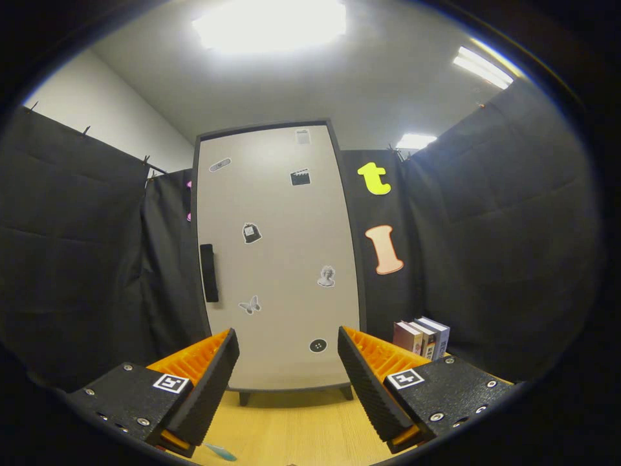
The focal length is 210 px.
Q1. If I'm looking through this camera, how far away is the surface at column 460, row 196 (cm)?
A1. 81.0 centimeters

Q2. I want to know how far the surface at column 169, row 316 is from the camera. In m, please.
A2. 1.043 meters

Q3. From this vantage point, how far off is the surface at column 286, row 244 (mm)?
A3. 439 millimeters

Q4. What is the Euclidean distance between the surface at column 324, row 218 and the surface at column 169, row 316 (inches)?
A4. 50.3 inches

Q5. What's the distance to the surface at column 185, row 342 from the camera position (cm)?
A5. 100.9 centimeters

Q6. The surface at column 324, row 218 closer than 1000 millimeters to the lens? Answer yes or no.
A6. Yes

